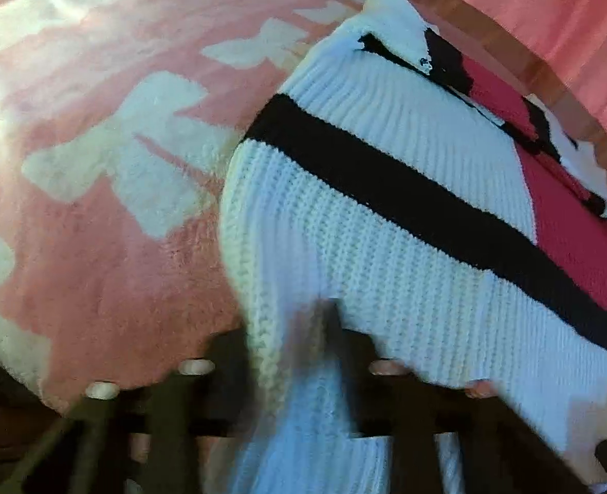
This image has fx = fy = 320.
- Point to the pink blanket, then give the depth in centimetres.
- (97, 138), 14.1 centimeters
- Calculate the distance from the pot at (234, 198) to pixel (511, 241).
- I don't see a pot.
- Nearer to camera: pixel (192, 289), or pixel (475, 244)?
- That's pixel (192, 289).
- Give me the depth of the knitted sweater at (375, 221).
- Roughly 16.2 centimeters from the viewpoint.
